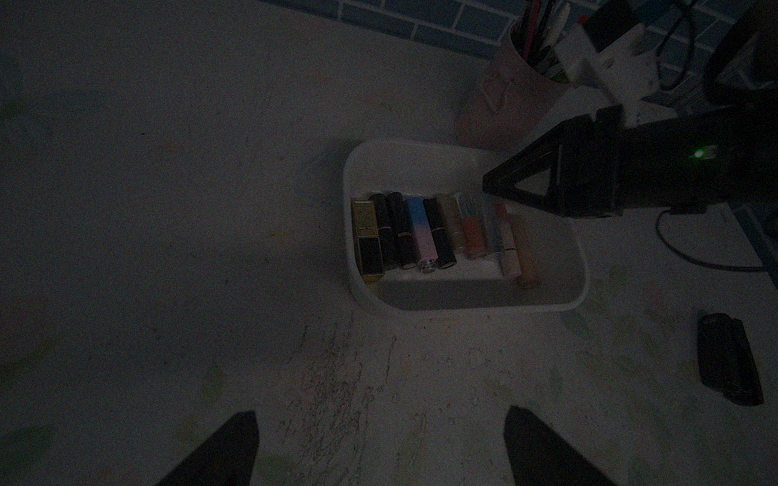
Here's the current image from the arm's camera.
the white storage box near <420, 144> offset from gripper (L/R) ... 1.6 inches to the right
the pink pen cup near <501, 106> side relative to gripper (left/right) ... right
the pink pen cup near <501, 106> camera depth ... 12.5 inches
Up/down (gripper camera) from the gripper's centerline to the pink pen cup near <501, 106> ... up
